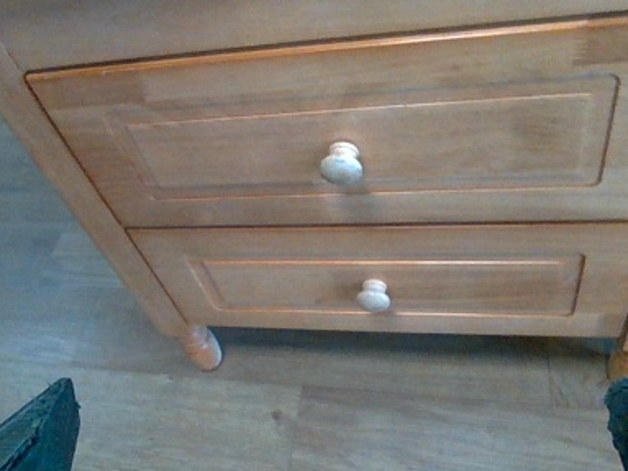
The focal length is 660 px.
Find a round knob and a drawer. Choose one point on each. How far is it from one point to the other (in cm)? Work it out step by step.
Round knob: at (340, 168), depth ≈ 38.1 cm
Drawer: at (479, 278), depth ≈ 47.6 cm
Difference across the image ≈ 13.0 cm
Depth difference = 47.6 - 38.1 = 9.5 cm
Distance = √(difference across the image² + depth difference²) = √(13.0² + 9.5²) = 16.1 cm
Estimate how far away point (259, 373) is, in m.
0.69
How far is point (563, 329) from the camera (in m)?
0.51
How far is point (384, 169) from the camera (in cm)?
40.1
